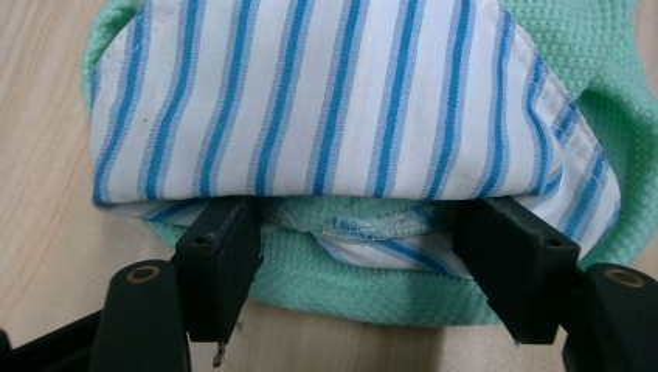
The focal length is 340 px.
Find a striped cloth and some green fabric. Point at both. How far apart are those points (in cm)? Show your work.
Striped cloth: at (393, 98), depth ≈ 7.8 cm
Green fabric: at (579, 30), depth ≈ 9.4 cm
Difference in the image plane ≈ 6.1 cm
Depth difference = 9.4 - 7.8 = 1.6 cm
Distance = √(difference in the image plane² + depth difference²) = √(6.1² + 1.6²) = 6.3 cm
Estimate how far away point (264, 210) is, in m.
0.090
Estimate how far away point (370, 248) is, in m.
0.089
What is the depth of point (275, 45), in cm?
8.1
